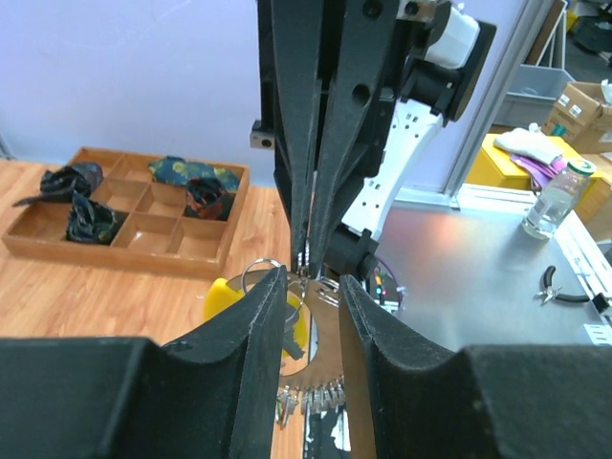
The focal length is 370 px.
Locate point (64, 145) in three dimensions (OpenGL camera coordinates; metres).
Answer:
(-0.551, 0.194, -0.823)

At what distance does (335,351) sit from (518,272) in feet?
2.134

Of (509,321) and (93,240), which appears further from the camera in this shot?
(509,321)

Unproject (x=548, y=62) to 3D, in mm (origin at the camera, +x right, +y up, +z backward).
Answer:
(2197, 1582, -3427)

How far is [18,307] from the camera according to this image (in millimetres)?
551

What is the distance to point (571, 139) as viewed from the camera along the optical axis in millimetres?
1402

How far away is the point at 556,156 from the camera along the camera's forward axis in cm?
117.1

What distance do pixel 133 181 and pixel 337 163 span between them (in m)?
0.651

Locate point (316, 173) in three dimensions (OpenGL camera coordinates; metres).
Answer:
(0.002, 0.026, -0.164)

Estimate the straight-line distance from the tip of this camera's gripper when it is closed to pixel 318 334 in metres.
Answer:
0.040

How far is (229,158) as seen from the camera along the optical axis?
2.723 feet

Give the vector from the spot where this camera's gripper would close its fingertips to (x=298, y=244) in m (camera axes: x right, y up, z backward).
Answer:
(-0.005, 0.013, -0.015)

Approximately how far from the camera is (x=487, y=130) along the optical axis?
0.742 metres

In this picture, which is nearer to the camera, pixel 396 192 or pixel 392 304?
pixel 396 192

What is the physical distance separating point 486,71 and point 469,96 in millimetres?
224

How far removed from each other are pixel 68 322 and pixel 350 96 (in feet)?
1.869

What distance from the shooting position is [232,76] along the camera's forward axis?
0.703 meters

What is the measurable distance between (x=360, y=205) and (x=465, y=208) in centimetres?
41.8

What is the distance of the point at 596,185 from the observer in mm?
1316

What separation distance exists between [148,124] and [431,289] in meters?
0.655

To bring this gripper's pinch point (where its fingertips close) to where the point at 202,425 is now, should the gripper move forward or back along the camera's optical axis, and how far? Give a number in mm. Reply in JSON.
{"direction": "back", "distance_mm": 96}

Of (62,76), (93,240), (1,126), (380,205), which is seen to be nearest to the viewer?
(380,205)

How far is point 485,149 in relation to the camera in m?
1.242

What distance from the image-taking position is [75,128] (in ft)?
2.601

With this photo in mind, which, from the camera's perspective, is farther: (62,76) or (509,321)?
(62,76)

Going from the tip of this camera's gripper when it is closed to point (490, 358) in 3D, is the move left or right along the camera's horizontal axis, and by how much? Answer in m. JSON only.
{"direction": "right", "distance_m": 0.017}

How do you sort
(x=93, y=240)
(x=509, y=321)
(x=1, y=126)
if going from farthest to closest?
(x=1, y=126) → (x=509, y=321) → (x=93, y=240)
